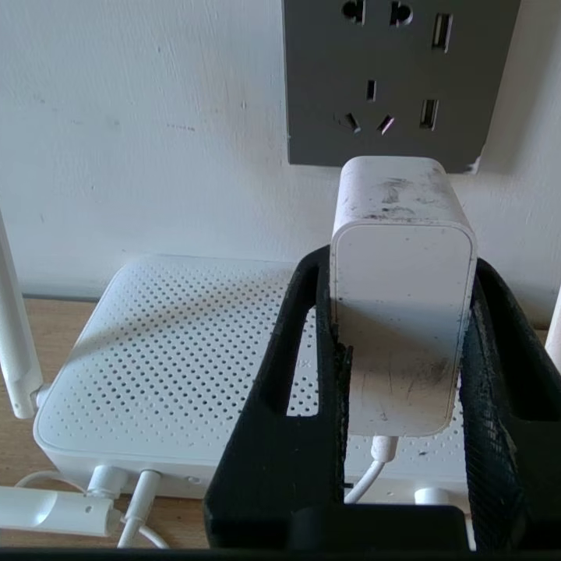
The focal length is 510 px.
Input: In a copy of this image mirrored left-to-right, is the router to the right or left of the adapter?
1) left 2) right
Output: 2
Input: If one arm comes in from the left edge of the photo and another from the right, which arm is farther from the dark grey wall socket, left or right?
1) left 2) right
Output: 1
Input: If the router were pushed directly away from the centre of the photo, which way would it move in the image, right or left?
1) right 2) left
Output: 2
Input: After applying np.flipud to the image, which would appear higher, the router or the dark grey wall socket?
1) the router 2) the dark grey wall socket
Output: 1
